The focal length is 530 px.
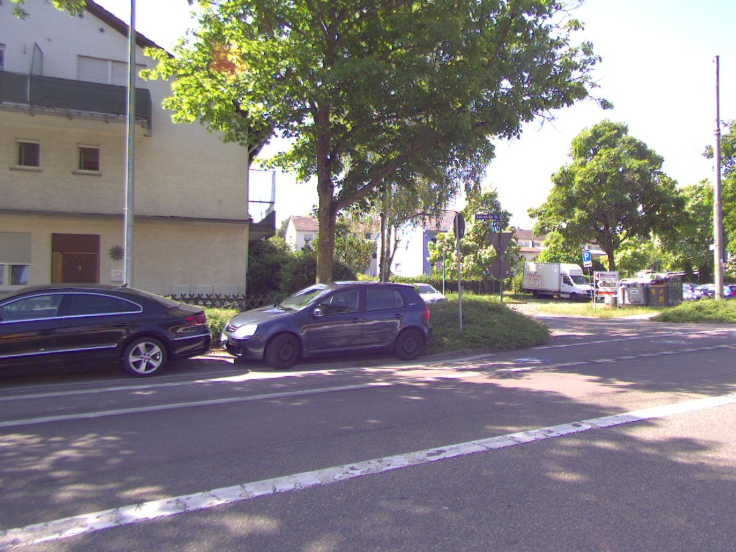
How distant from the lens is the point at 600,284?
85.8ft

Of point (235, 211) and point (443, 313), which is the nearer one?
point (443, 313)

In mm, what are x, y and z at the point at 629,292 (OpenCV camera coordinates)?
(16085, 997, 31598)

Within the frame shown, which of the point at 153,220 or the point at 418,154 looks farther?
the point at 153,220

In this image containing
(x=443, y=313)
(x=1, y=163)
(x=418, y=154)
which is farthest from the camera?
(x=1, y=163)

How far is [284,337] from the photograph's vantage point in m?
9.47

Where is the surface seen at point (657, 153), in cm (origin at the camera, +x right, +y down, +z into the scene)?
(1592, -647, 2801)

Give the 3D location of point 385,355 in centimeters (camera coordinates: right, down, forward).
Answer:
(36, 152, 1058)

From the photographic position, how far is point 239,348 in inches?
369

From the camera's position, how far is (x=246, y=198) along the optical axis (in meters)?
19.8

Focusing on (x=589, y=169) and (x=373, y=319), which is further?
(x=589, y=169)

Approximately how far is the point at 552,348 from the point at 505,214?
34874mm

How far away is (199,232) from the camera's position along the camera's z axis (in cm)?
1819

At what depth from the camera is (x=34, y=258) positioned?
1666cm

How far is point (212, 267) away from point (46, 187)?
535 centimetres

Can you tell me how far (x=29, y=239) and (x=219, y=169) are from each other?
5.97 m

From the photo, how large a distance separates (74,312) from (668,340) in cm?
1226

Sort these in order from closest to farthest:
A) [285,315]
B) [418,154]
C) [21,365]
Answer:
1. [21,365]
2. [285,315]
3. [418,154]

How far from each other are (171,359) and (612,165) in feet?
74.6

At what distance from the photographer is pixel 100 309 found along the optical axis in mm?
8380

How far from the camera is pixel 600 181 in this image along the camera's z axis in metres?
26.5

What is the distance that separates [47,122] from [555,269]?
126ft

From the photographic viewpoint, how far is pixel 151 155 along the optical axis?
1767 cm
